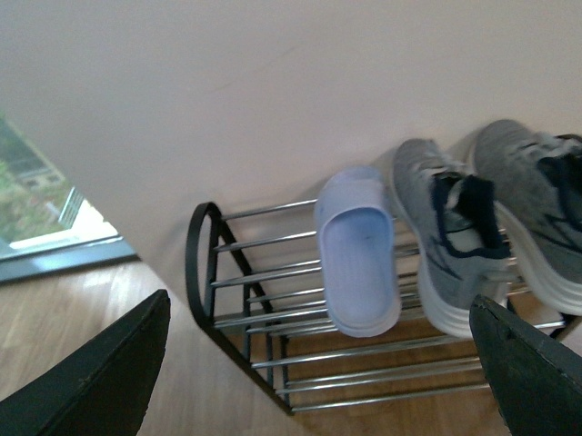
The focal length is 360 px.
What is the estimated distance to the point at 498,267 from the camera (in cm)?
28.6

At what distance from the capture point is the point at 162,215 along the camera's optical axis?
58.1 cm

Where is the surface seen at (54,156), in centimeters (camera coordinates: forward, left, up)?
(48.3, 31.9, 8.8)

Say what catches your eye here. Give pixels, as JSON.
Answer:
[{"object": "shoe rack", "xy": [274, 310]}]

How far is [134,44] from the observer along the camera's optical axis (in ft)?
1.254

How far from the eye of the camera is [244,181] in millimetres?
528

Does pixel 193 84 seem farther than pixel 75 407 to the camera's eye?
Yes

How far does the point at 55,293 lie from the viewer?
4.064ft

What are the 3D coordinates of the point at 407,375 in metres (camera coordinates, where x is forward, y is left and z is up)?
(0.816, -0.264, -0.348)

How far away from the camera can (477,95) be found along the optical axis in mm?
452

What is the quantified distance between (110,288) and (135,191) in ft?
2.650

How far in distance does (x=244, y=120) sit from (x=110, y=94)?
0.158 meters

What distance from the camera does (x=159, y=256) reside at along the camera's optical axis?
0.672m

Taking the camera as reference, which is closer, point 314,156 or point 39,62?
point 39,62

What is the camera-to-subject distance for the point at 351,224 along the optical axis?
1.504 feet

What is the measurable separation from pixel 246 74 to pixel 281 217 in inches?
9.47

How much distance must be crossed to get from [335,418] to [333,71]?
74.0 cm

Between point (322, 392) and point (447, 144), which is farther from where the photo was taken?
point (322, 392)
